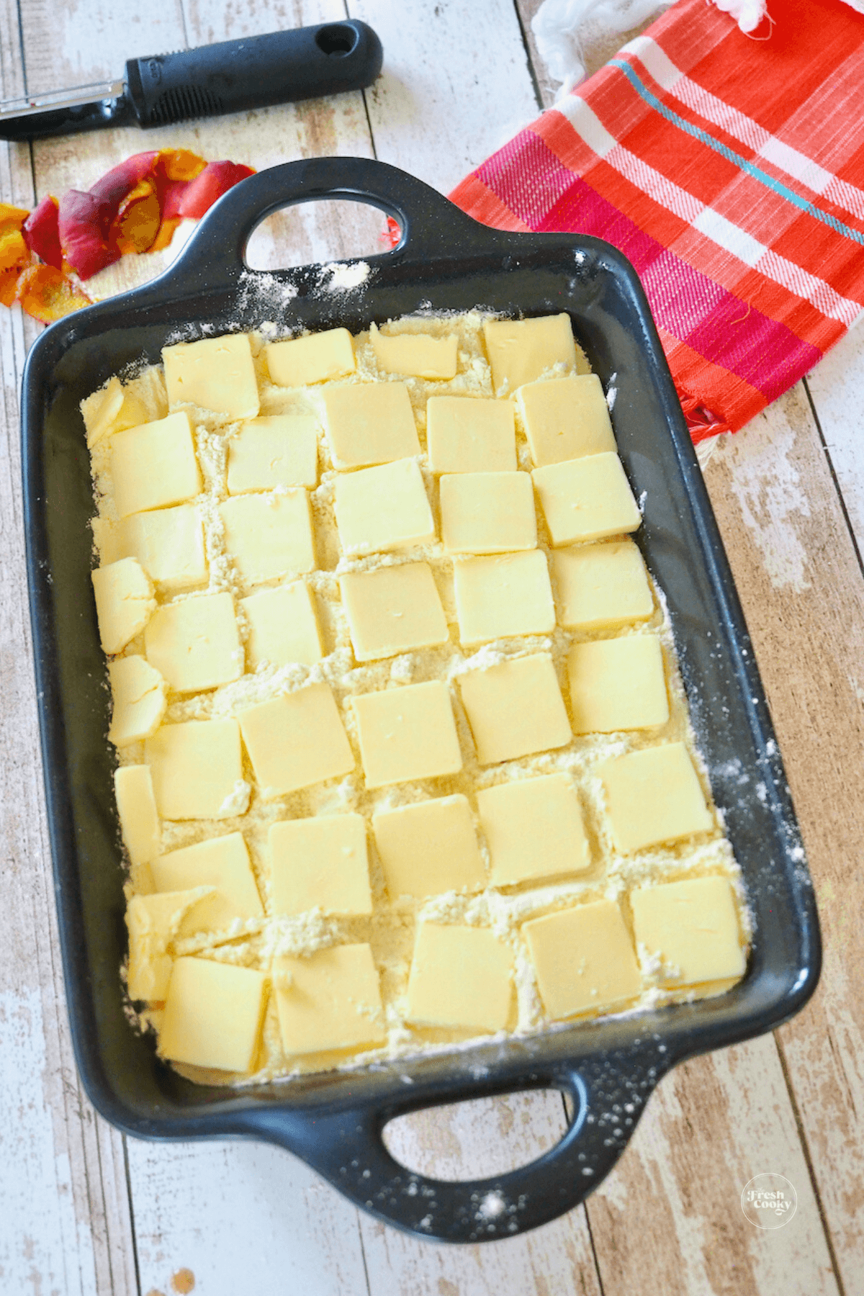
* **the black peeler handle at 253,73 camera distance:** 72 centimetres
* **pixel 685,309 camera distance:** 70 centimetres
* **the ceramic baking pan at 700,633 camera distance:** 60 centimetres
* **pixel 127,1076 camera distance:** 54 centimetres
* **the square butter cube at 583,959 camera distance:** 56 centimetres
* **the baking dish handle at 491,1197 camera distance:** 51 centimetres
